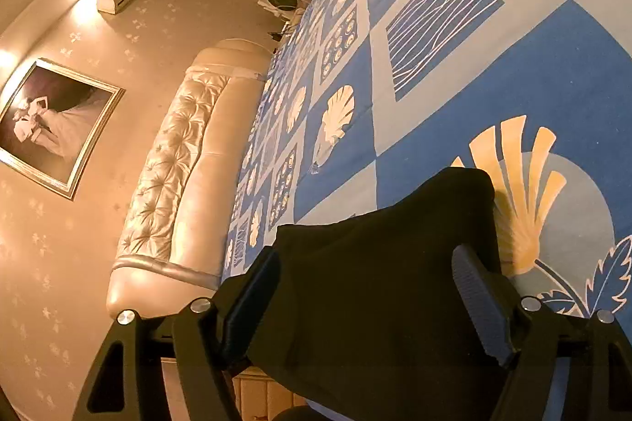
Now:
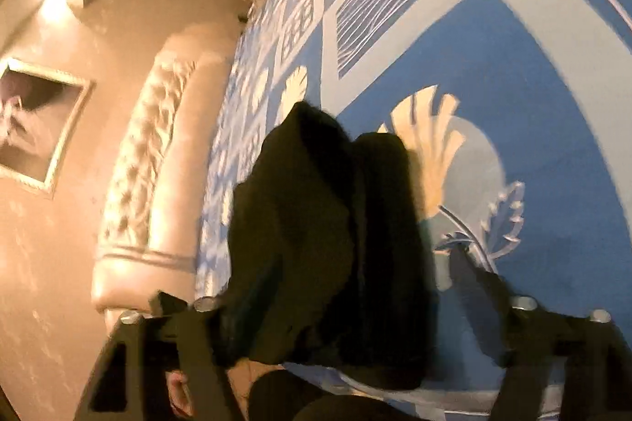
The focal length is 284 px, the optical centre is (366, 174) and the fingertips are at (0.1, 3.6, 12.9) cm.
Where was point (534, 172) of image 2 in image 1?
out of view
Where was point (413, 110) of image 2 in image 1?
[498, 143]
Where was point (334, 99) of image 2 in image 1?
[391, 123]
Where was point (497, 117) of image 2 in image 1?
[601, 157]
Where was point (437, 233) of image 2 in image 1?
[532, 291]
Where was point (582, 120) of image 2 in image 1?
out of view
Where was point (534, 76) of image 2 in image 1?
out of view
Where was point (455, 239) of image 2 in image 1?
[554, 299]
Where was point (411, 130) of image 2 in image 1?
[497, 167]
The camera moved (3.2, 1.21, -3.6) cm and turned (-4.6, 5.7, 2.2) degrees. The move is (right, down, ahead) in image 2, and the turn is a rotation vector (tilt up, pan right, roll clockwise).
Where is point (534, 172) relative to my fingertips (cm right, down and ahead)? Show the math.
Match in image 1: out of view, so can't triangulate
Depth: about 12.9 cm
Right of the camera: about 8.7 cm
Down from the camera: about -0.1 cm
From the fingertips = (right, down, depth) - fingertips = (8.7, -0.1, 12.9) - (0.1, 3.6, 12.9) = (8.6, -3.7, 0.0) cm
Between the fingers? no
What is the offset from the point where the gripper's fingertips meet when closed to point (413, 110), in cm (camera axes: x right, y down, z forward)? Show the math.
Match in image 1: (498, 143)
Lens distortion: too large to triangulate
Depth: about 21.3 cm
Right of the camera = (x - centre x) * depth / focal length = (413 - 366) * 21.3 / 284 = 3.5 cm
Down from the camera = (y - centre y) * depth / focal length = (110 - 174) * 21.3 / 284 = -4.8 cm
From the fingertips = (right, down, depth) - fingertips = (3.5, -4.8, 21.3) - (0.1, 3.6, 12.9) = (3.4, -8.4, 8.4) cm
Between the fingers? no
